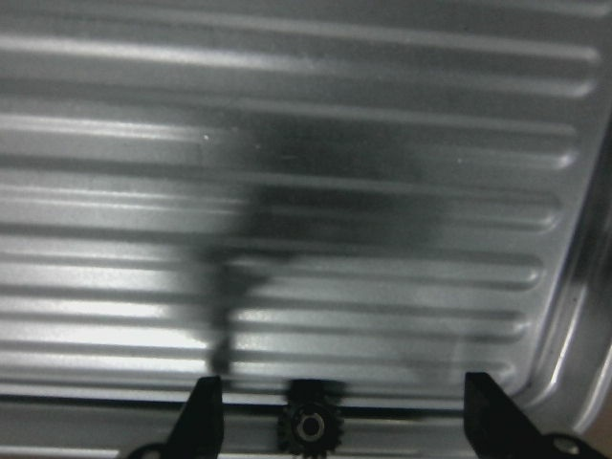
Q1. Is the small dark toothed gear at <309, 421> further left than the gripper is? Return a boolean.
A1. True

